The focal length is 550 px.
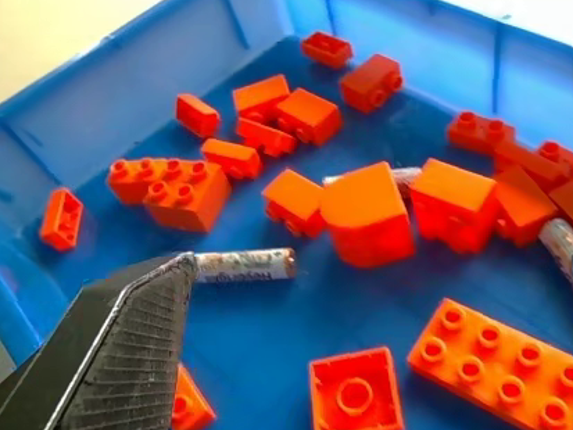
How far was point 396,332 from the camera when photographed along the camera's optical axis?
20.7 cm

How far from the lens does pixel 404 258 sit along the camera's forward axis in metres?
0.23

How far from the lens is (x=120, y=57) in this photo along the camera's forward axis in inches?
11.95

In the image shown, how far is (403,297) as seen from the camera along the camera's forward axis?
0.21 meters

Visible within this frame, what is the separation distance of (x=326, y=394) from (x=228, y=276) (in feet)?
0.24

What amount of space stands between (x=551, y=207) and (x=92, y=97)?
235mm

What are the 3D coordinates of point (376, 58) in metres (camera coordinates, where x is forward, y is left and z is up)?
(0.293, -0.049, 0.083)

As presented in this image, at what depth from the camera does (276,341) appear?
218 mm

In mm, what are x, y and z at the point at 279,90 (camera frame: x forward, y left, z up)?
(302, 3, 67)

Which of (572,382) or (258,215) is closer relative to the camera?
(572,382)

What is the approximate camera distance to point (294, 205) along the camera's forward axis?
0.801 feet

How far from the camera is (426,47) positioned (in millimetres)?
258

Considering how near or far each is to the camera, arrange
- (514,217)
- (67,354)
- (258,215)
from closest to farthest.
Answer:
1. (67,354)
2. (514,217)
3. (258,215)

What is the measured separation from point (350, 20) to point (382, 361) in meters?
0.19

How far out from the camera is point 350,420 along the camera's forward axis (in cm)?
18.4

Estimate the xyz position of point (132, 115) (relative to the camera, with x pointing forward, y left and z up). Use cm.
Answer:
(32.0, 8.5, 5.6)

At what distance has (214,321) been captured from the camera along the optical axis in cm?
23.4

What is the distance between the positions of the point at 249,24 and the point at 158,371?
0.951 ft

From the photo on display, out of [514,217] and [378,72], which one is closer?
[514,217]

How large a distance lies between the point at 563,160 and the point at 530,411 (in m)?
0.11

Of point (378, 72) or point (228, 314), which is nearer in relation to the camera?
point (228, 314)

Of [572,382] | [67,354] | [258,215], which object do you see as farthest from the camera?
[258,215]

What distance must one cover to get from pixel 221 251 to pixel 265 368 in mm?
68
